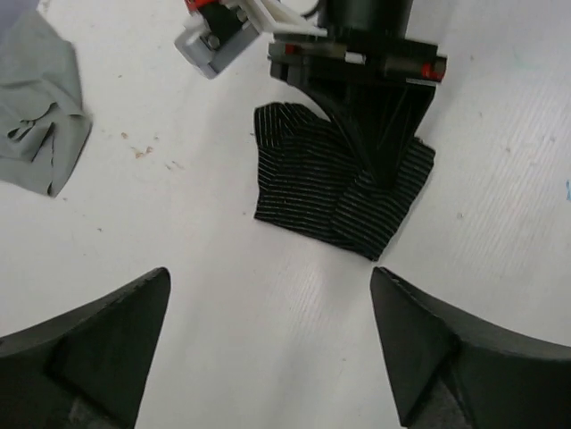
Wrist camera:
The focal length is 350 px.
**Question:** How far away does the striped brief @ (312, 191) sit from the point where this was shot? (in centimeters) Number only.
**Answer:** 31.2

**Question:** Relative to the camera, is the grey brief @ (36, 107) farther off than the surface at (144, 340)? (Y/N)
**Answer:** Y

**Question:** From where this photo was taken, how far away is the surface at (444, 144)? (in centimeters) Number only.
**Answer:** 29.5

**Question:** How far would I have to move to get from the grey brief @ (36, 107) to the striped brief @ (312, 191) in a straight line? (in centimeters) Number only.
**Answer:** 35.0

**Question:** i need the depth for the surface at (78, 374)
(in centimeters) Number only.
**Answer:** 8.1

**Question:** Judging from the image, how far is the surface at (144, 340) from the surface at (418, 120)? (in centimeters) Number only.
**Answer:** 22.1

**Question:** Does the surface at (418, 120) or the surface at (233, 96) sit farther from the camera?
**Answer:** surface at (233, 96)

